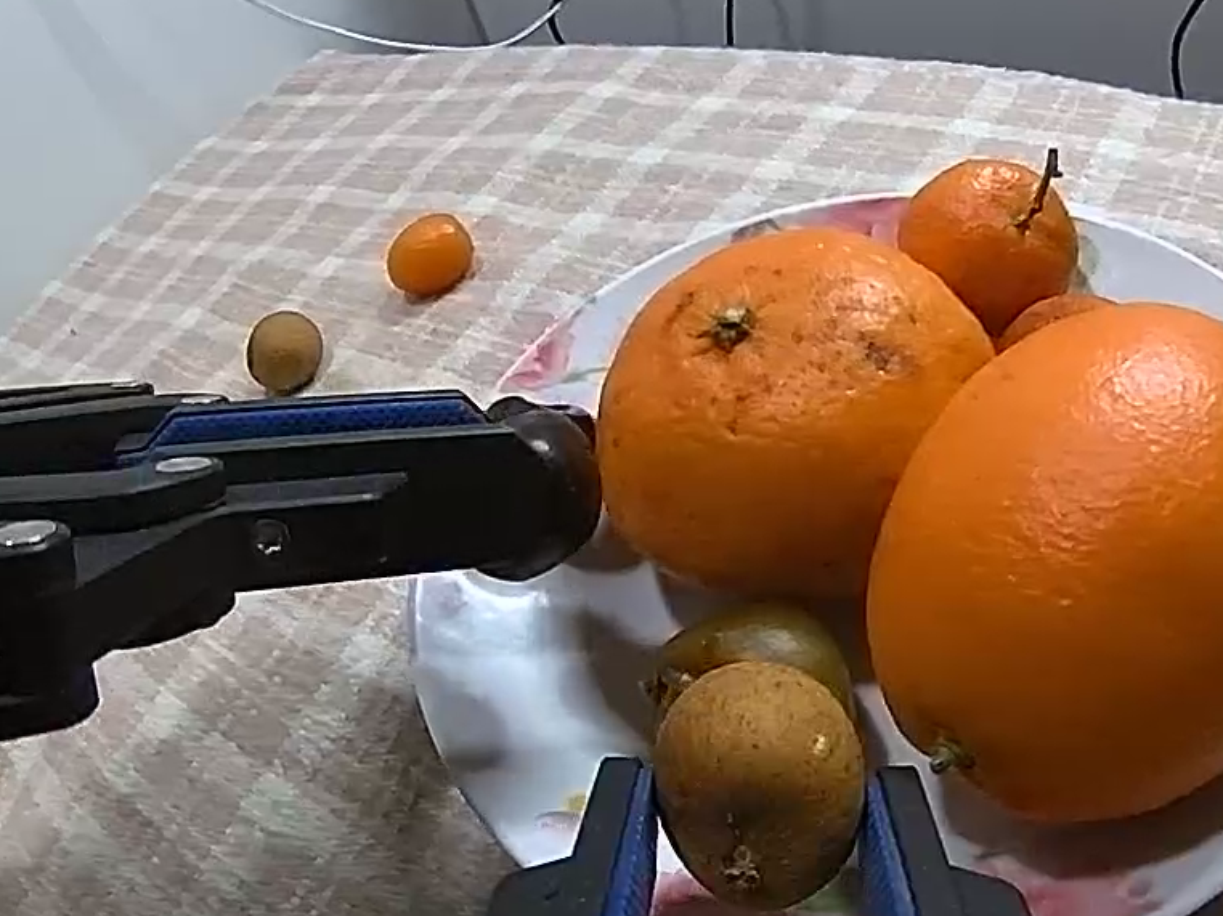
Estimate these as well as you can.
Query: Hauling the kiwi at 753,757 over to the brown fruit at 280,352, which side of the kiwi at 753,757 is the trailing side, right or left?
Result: right
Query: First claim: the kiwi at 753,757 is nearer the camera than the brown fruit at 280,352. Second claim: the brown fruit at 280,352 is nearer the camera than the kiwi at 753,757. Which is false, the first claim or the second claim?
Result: the second claim
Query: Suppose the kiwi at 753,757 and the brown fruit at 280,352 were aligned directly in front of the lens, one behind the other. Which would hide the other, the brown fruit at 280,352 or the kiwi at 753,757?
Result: the kiwi
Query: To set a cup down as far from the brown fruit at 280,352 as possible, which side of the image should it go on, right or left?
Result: right
